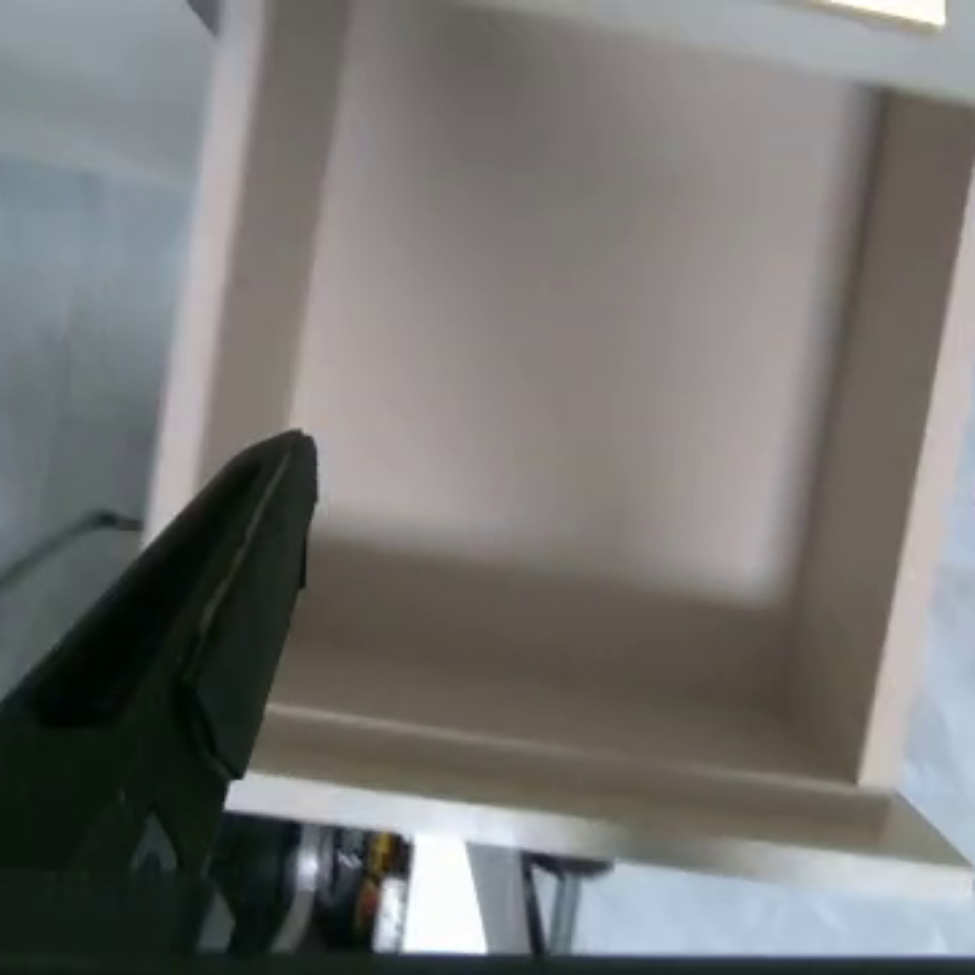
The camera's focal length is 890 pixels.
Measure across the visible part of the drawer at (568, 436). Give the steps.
Physical size ≈ 36.7 cm
Opposite edges: (168, 387), (955, 485)
Size in pixels = √((955 - 168)² + (485 - 387)²) = 793 px
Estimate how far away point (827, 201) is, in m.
0.538
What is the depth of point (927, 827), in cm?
43.1
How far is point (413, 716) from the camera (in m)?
0.439
